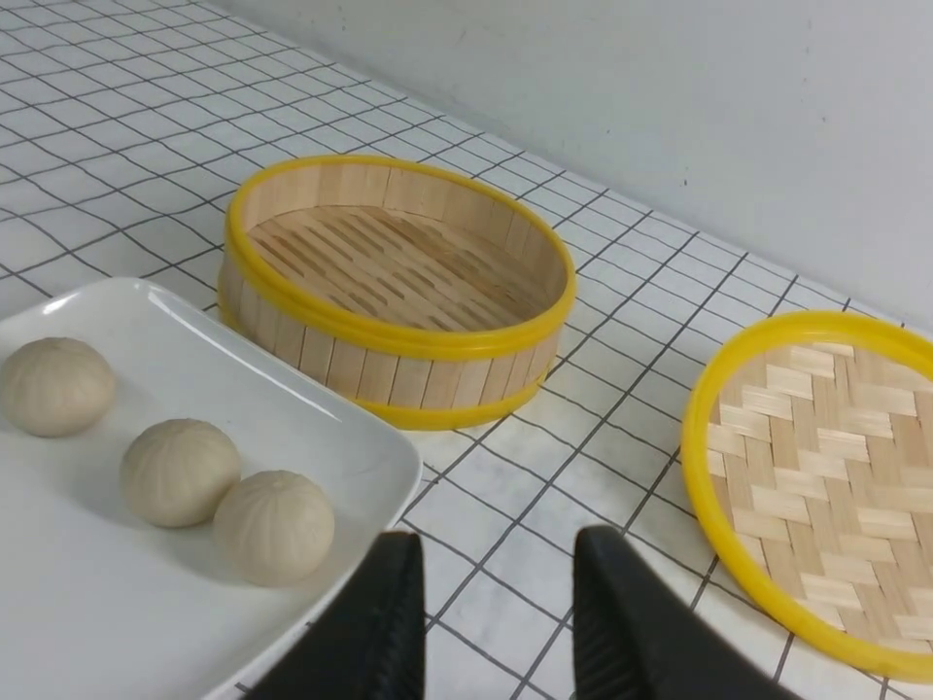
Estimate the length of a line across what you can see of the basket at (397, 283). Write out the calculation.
Actual size ~ 22.4 cm
Edges: (239, 189), (549, 367)
Apparent size = sqrt((549 - 239)**2 + (367 - 189)**2) = 357 px
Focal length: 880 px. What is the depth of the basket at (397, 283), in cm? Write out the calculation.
Depth = focal length * actual size / apparent size = 880 * 22.4 / 357 = 55.2 cm
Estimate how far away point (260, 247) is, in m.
0.571
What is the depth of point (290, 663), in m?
0.083
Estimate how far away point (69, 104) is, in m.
0.748
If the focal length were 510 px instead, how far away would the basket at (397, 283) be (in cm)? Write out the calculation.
Depth = focal length * actual size / apparent size = 510 * 22.4 / 357 = 32.0 cm
